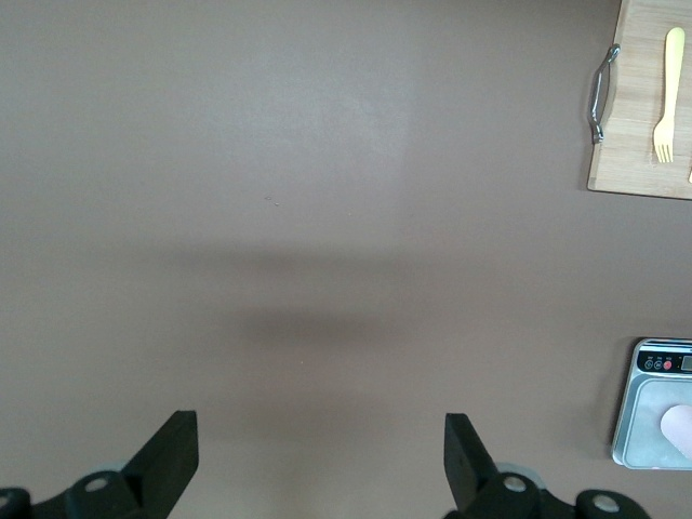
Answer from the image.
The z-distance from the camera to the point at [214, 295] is 54.4 centimetres.
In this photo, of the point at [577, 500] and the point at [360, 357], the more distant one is the point at [360, 357].
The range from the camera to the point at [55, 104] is 48.1 centimetres.
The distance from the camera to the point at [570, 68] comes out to 52.2 centimetres.
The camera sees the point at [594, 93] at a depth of 53.1 centimetres.
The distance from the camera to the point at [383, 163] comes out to 52.7 centimetres.
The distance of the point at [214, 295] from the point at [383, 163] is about 27.5 centimetres.
